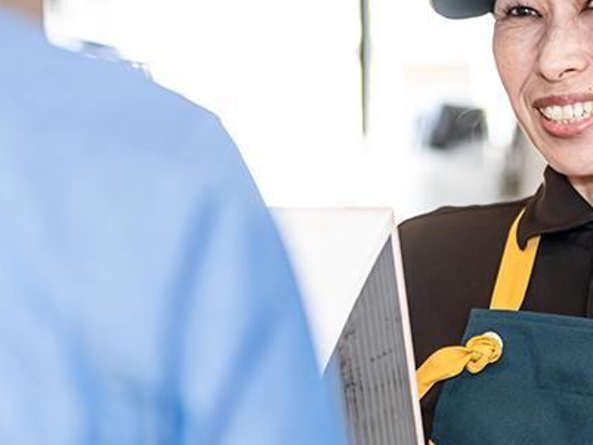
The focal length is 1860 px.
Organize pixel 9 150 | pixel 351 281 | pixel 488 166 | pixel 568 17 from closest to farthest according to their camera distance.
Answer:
pixel 9 150 → pixel 351 281 → pixel 568 17 → pixel 488 166

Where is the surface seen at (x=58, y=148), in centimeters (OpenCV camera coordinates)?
(-9, -3, 71)

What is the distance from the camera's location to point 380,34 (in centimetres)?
596

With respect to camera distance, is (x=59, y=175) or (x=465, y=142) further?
(x=465, y=142)

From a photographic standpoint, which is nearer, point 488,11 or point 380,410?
point 380,410

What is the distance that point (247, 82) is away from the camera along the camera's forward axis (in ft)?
20.5

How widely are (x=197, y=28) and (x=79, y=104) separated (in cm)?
554

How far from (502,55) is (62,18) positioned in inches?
145

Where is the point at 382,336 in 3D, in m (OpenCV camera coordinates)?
(0.07, 0.09, 1.43)

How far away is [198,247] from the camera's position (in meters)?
0.72

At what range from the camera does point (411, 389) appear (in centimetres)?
147

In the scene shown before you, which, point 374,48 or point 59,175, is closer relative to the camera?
point 59,175

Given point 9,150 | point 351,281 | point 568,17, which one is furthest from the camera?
point 568,17

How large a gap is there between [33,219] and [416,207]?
197 inches

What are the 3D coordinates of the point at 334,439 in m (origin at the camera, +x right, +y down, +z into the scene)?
(0.02, 0.09, 0.76)

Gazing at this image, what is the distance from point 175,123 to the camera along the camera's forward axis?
74cm

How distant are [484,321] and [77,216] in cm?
113

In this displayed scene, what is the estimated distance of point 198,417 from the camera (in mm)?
706

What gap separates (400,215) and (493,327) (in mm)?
3983

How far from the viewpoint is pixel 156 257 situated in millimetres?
706

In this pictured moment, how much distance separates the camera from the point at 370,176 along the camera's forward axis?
591 cm

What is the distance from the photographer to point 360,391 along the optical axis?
4.68 feet

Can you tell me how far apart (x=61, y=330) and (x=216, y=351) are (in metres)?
0.06
